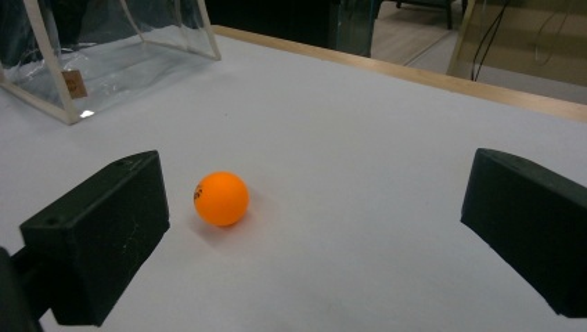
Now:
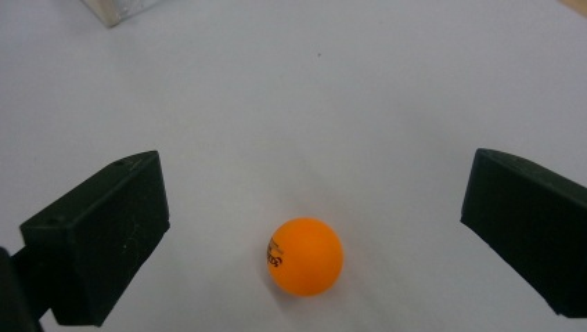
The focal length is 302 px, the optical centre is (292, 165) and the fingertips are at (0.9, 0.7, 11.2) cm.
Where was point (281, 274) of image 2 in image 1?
[203, 201]
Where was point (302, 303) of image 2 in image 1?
[228, 240]
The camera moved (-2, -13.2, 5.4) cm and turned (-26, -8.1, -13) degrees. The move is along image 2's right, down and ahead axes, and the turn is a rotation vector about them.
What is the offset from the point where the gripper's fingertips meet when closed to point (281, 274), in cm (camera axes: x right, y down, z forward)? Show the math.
Same point in image 1: (203, 201)
Lens distortion: small
Corrected for the turn = (203, 201) rotated by (26, 8.1, 13) degrees = (254, 45)
Disparity in y = 45 − 274 = -229 px
Pixels from centre = 45 − 165 = -120 px
Depth = (focal length × move down − pixels from centre × move ahead) / disparity = (302 × (-13.2) − (-120) × 5.4) / (-229) = (-3986.4 − (-648)) / (-229) = -3338.4 / (-229) = 14.6 cm
Right of the camera = (x − centre x) × depth / focal length = (281 − 292) × 14.6 / 302 = -0.5 cm
Down from the camera = (y − centre y) × depth / focal length = (274 − 165) × 14.6 / 302 = 5.3 cm
Offset = (right, down, depth) − fingertips = (-0.5, 5.3, 14.6) − (0.9, 0.7, 11.2) = (-1.4, 4.6, 3.4) cm
Between the fingers? no
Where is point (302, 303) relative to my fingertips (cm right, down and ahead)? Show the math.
Same point in image 1: (228, 240)
Lens distortion: small
Corrected for the turn = (228, 240) rotated by (26, 8.1, 13) degrees = (273, 90)
Disparity in y = 90 − 303 = -213 px
Pixels from centre = 90 − 165 = -75 px
Depth = (focal length × move down − pixels from centre × move ahead) / disparity = (302 × (-13.2) − (-75) × 5.4) / (-213) = (-3986.4 − (-405)) / (-213) = -3581.4 / (-213) = 16.8 cm
Right of the camera = (x − centre x) × depth / focal length = (302 − 292) × 16.8 / 302 = 0.6 cm
Down from the camera = (y − centre y) × depth / focal length = (303 − 165) × 16.8 / 302 = 7.7 cm
Offset = (right, down, depth) − fingertips = (0.6, 7.7, 16.8) − (0.9, 0.7, 11.2) = (-0.3, 7.0, 5.6) cm
Between the fingers? no
